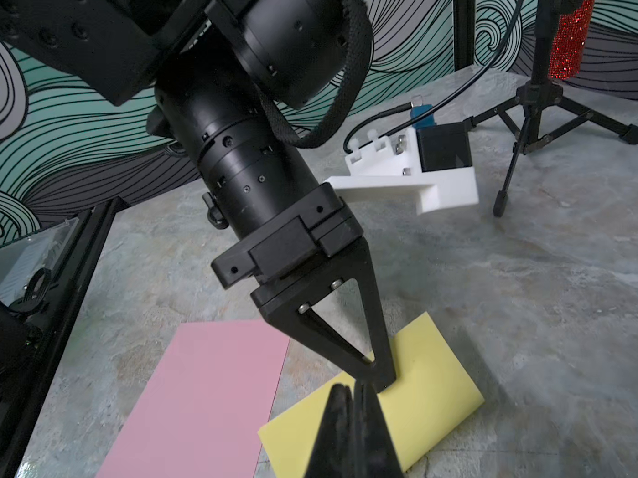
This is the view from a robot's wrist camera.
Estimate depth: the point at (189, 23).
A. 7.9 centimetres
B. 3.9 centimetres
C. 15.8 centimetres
C. 15.8 centimetres
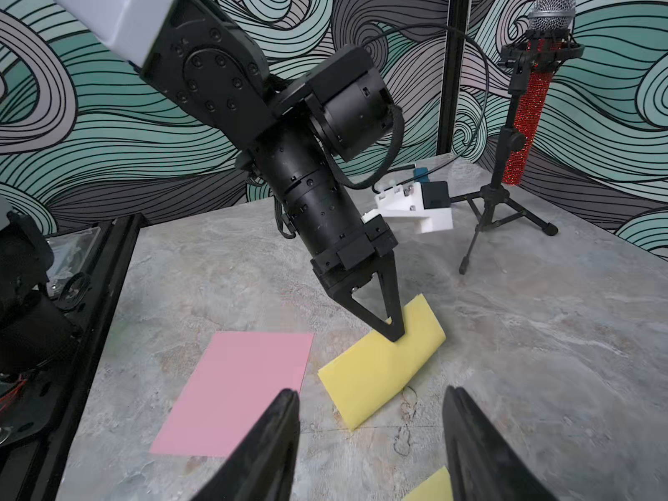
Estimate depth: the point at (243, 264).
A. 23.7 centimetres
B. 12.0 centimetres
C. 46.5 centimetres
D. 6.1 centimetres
C. 46.5 centimetres
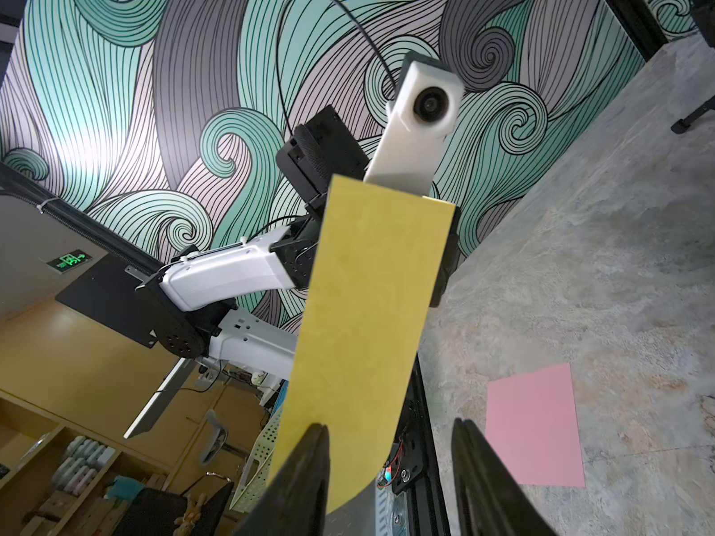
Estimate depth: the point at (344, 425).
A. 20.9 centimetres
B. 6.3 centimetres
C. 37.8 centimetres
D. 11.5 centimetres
D. 11.5 centimetres
